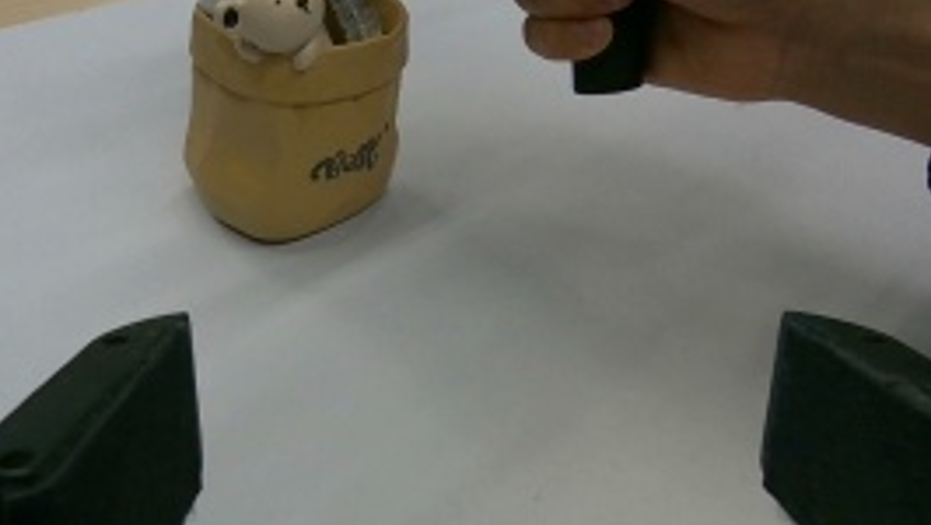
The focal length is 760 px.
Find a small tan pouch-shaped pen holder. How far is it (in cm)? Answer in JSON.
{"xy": [292, 131], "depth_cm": 26.1}
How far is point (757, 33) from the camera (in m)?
0.24
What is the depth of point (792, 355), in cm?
9.3
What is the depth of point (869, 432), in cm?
8.2
